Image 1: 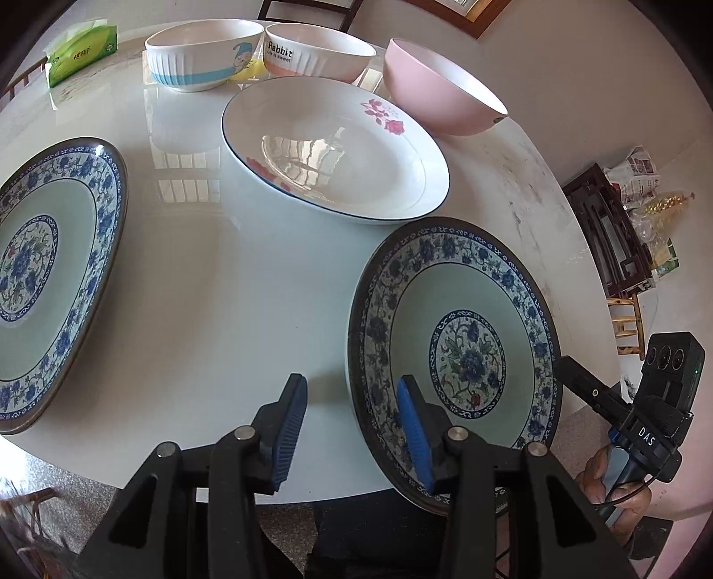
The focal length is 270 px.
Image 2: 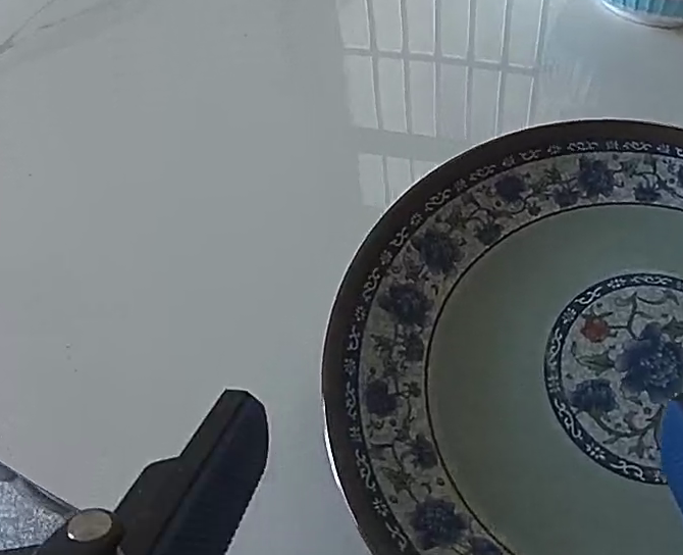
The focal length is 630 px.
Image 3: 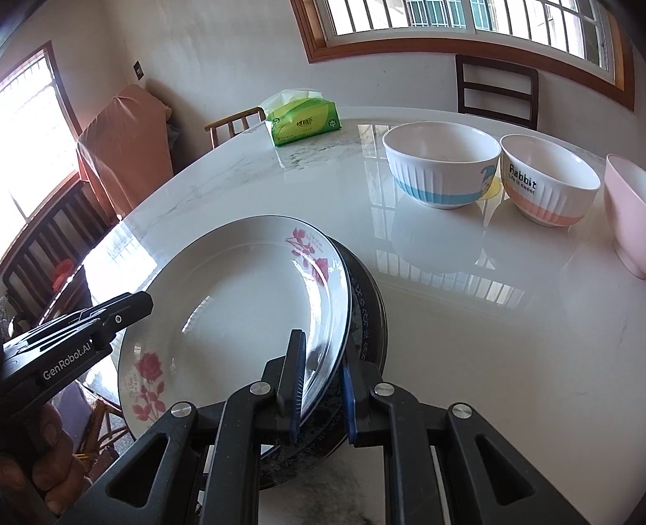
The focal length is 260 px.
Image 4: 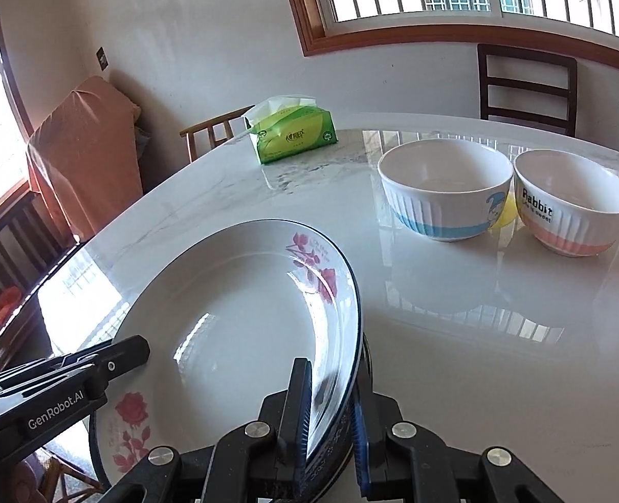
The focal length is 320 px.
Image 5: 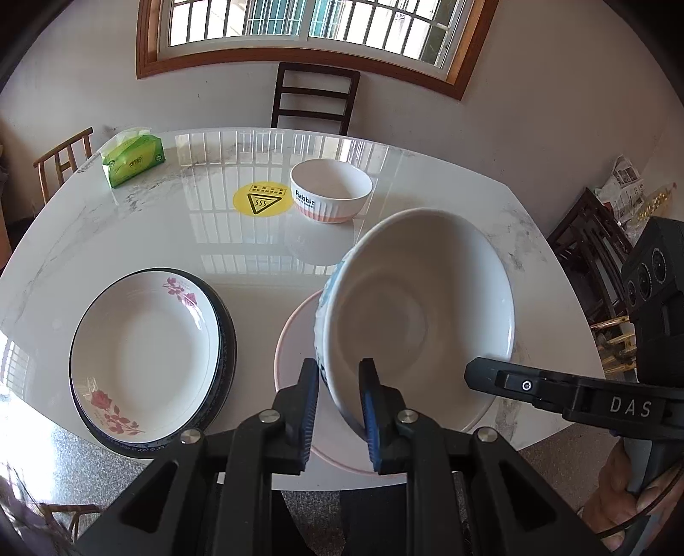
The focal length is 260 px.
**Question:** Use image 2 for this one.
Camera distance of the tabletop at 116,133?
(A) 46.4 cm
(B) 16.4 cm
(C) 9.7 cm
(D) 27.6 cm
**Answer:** D

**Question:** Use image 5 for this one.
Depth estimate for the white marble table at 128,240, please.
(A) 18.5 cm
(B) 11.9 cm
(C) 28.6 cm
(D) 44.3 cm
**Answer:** C

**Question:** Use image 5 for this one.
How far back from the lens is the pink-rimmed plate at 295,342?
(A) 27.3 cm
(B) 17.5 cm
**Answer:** B

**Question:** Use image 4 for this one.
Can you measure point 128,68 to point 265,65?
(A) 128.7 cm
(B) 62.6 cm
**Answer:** A

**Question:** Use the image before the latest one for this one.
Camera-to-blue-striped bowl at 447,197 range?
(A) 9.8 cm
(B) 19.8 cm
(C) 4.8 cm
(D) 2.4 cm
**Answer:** B

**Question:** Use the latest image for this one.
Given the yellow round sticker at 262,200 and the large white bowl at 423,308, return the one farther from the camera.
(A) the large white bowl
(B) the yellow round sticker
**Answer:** B

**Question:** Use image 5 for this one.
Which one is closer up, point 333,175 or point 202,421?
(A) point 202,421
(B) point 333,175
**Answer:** A

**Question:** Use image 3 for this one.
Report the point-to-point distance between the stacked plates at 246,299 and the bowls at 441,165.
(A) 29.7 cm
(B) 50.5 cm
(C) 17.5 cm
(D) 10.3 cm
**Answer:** C

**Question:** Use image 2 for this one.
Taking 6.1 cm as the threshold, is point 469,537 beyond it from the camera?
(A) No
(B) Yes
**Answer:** B

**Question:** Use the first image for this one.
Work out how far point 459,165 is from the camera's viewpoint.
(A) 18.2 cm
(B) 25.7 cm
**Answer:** B

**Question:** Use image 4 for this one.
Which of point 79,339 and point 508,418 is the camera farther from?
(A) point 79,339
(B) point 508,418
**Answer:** A

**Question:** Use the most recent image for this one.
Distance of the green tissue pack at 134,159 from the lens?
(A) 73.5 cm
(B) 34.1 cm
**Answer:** B

